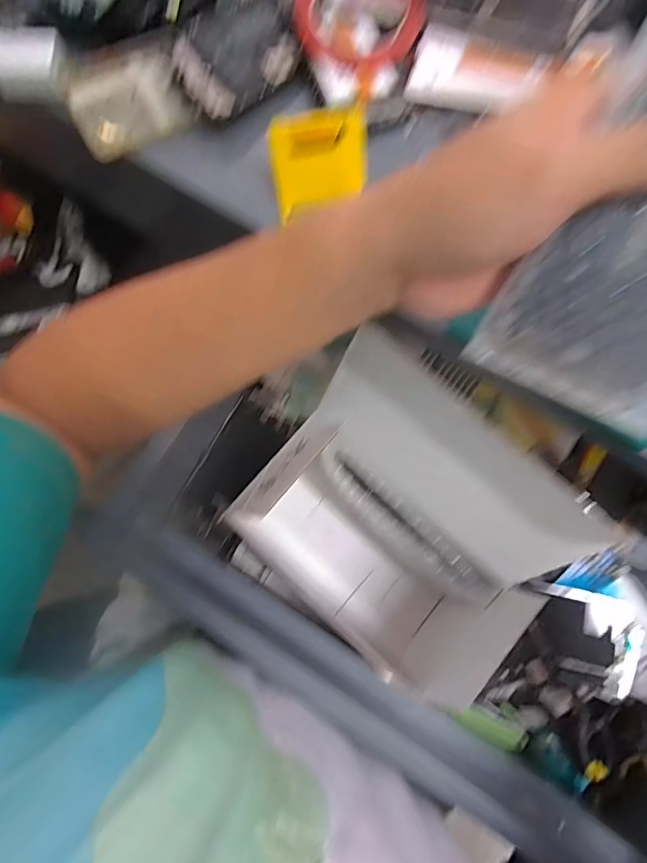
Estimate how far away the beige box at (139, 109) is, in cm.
39.2
